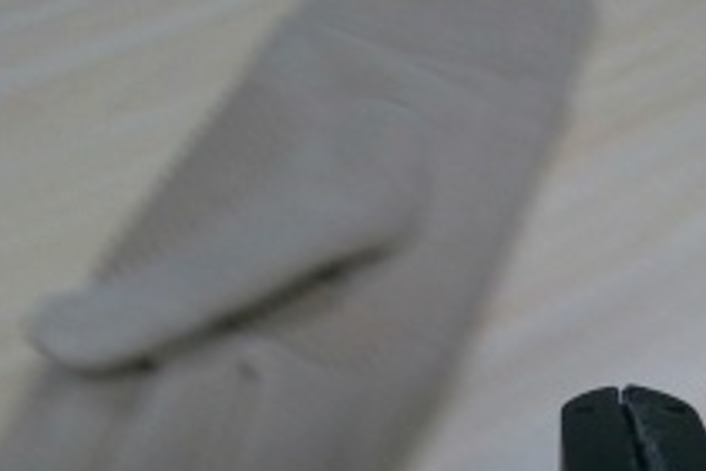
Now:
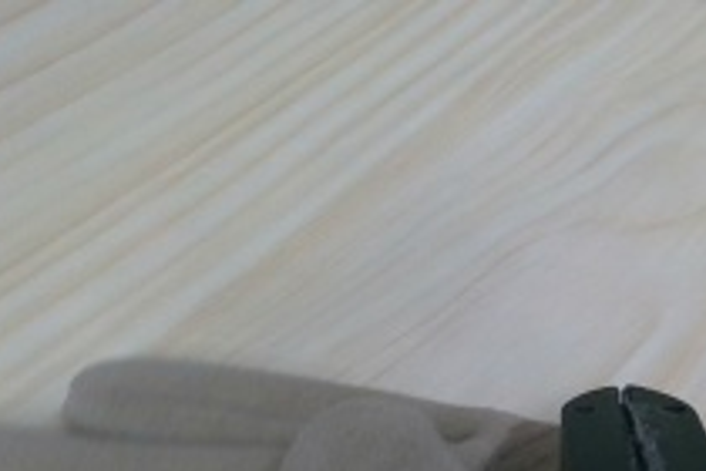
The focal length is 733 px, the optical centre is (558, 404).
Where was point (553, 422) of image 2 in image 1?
out of view
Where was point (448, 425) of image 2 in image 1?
out of view
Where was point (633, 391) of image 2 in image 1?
on the gripper
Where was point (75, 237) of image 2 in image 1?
out of view
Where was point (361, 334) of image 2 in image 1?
out of view
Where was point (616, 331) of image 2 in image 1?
out of view
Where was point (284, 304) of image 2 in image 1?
out of view
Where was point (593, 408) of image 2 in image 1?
on the gripper
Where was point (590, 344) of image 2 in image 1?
out of view
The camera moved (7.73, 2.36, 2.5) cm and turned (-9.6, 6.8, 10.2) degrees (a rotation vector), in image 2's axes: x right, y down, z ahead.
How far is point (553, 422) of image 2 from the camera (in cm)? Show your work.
In image 1: out of view, so can't triangulate
Estimated depth ≈ 11.4 cm
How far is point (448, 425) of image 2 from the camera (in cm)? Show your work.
In image 1: out of view, so can't triangulate
Estimated depth ≈ 10.2 cm
